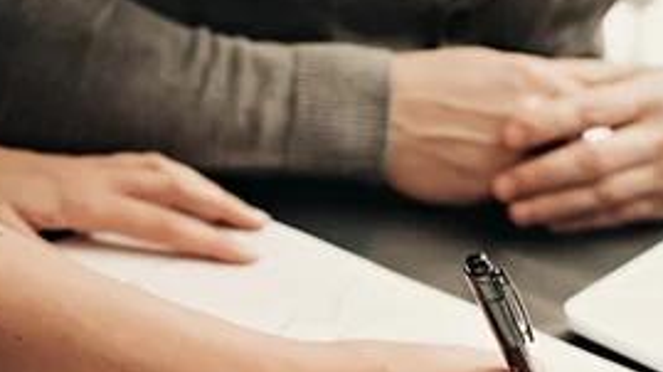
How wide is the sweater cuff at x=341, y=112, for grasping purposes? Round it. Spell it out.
seven centimetres

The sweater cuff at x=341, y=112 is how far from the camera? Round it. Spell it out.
one hundred one centimetres

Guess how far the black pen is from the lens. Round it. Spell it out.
eighty-one centimetres

